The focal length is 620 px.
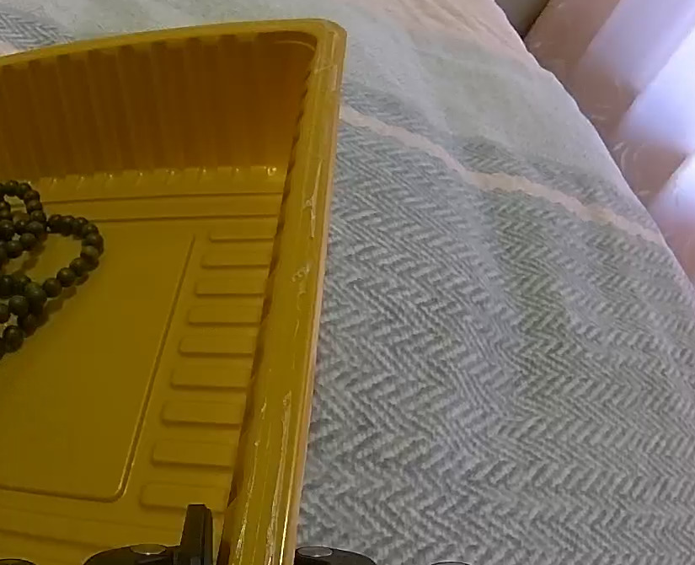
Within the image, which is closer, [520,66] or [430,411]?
[430,411]

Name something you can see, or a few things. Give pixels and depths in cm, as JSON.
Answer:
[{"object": "tray wall", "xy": [297, 337], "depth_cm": 13.0}]

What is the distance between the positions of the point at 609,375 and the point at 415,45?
1.275ft

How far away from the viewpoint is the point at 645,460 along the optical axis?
318 millimetres

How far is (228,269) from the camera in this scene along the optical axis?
0.799 ft

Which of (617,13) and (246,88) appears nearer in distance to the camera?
(246,88)

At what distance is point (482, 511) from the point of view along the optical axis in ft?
0.829

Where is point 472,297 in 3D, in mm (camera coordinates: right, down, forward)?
(68, 7, 341)

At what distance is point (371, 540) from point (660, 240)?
0.422 m

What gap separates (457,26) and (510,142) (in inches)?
10.26

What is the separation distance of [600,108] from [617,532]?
1.406m

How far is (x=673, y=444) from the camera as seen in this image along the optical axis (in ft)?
1.103

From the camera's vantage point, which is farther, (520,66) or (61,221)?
(520,66)

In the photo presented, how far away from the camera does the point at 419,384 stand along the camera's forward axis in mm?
284

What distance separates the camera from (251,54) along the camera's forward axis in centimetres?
25.9

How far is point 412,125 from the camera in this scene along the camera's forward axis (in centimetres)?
45.5

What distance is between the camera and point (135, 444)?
7.51 inches

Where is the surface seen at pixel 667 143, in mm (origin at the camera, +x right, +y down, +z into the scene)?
(713, -321, 1241)
